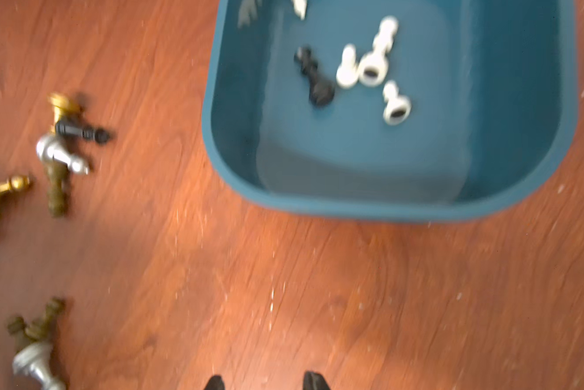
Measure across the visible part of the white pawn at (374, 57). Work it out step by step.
Actual size ≈ 4.6 cm
Opposite edges: (368, 86), (385, 17)
Apparent size = √((385 − 368)² + (86 − 17)²) = 71 px
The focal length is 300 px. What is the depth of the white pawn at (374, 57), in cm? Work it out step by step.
Depth = focal length × actual size ÷ apparent size = 300 × 4.6 ÷ 71 = 19.4 cm
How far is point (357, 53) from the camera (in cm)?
20.9
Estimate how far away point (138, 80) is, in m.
0.252
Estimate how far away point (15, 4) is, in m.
0.307
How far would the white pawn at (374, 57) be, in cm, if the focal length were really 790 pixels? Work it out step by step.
Depth = focal length × actual size ÷ apparent size = 790 × 4.6 ÷ 71 = 51.2 cm
